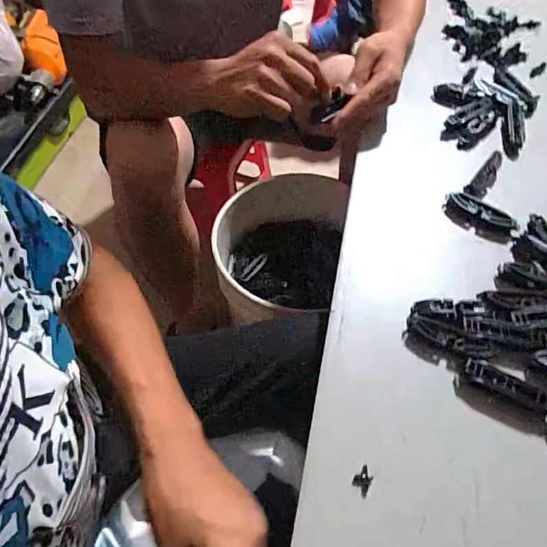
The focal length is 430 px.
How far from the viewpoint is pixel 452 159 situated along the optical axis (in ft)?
1.802

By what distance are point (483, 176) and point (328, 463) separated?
378 mm

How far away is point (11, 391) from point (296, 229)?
0.679m

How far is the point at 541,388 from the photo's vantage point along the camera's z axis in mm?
361

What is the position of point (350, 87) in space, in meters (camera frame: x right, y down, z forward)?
(0.095, -0.227, 0.526)

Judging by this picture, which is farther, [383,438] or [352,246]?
[352,246]

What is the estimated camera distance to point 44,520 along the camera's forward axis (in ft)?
0.719

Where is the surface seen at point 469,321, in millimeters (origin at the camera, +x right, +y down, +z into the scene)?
(181, 44, 394)

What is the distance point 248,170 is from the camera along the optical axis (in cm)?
126.6

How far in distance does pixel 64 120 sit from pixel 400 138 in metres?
1.137

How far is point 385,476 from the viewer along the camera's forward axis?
1.100 feet

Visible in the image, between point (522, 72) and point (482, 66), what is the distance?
2.28 inches

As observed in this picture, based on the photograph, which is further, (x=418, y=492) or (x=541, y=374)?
(x=541, y=374)

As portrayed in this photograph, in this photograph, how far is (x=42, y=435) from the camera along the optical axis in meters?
0.222

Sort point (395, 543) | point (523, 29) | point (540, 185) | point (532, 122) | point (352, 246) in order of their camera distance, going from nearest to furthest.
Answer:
point (395, 543), point (352, 246), point (540, 185), point (532, 122), point (523, 29)

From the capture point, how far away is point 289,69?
458mm

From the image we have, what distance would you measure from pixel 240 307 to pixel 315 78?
370 mm

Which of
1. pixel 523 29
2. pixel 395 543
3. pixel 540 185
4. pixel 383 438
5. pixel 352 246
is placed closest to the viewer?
pixel 395 543

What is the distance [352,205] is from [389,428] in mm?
245

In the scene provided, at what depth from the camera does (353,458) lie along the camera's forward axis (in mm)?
340

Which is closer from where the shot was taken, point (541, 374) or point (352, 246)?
point (541, 374)

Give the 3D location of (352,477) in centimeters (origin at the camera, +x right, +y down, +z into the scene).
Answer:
(6.2, 16.0, 33.4)

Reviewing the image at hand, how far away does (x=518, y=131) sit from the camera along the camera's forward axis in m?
0.552
